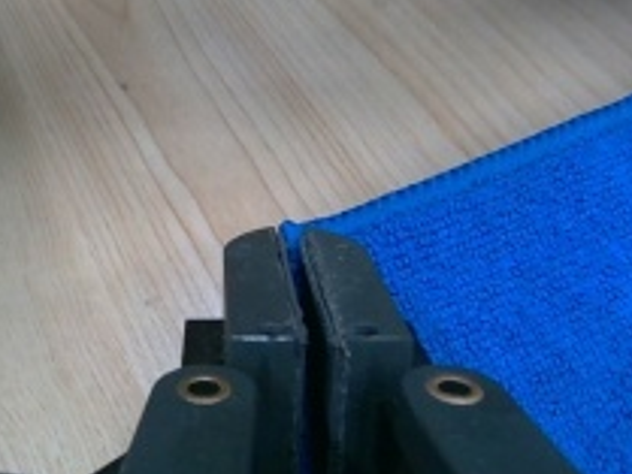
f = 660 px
Distance from camera to the spot at column 388, row 246 minus distance to the spot at column 319, row 430: what is it in metres? Answer in JSON. -> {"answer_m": 0.066}
I need the actual distance from the spot at column 370, row 436 to the spot at column 615, row 264, not the on-screen one. Report lengths in metres. Answer in JSON. -> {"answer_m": 0.101}
the depth at the spot at column 370, row 436 in metres? Answer in JSON. -> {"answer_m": 0.080}
From where the camera is, is the spot at column 367, row 324 the more distant one compared to the spot at column 615, row 264? Answer in JSON. -> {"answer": false}
What depth would a depth sensor at the camera report for the spot at column 10, row 246 in metres? Answer in JSON. -> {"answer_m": 0.143}
What's the depth of the spot at column 573, row 403 in this frame in metres? Answer in JSON. -> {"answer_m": 0.129}
